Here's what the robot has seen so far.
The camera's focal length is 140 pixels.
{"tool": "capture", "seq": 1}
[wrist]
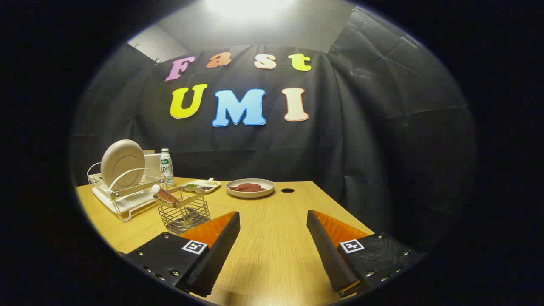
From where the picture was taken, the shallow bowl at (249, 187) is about 49 centimetres away.
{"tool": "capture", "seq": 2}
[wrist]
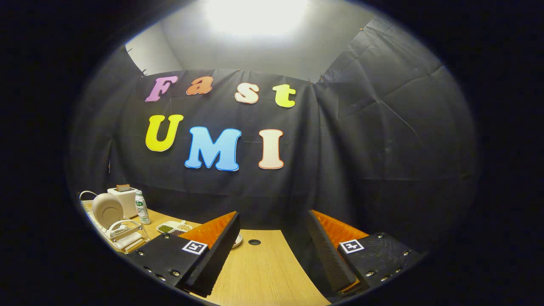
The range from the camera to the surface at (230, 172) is 80 centimetres.
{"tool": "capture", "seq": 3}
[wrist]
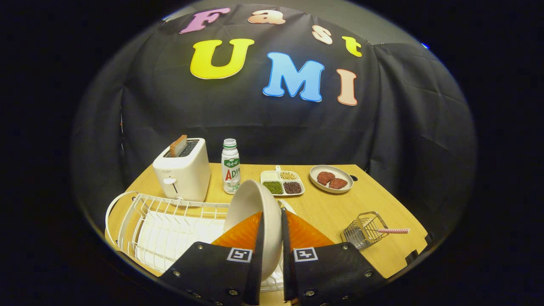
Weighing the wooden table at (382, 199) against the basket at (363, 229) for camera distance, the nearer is the basket.
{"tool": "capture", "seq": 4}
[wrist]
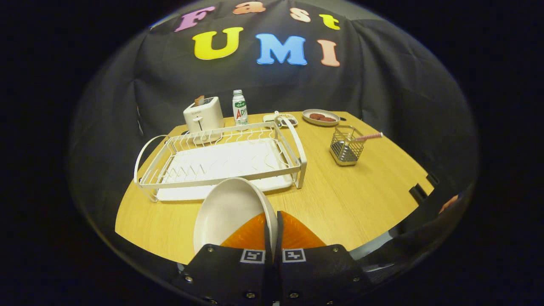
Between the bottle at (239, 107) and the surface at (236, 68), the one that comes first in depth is the bottle at (239, 107).
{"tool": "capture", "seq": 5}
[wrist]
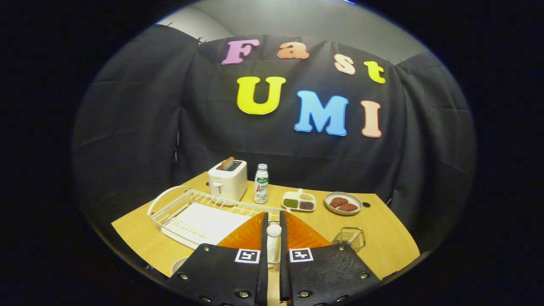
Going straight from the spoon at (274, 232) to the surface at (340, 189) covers 90 centimetres.
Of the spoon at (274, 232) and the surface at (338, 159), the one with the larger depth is the surface at (338, 159).
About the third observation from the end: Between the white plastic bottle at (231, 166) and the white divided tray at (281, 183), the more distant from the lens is the white divided tray.
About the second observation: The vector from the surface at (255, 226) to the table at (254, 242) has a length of 28 centimetres.
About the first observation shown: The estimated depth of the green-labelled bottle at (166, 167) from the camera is 47 centimetres.
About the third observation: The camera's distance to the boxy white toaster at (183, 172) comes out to 27 centimetres.
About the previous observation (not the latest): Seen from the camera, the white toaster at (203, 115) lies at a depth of 41 centimetres.
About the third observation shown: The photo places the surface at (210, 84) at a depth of 52 centimetres.
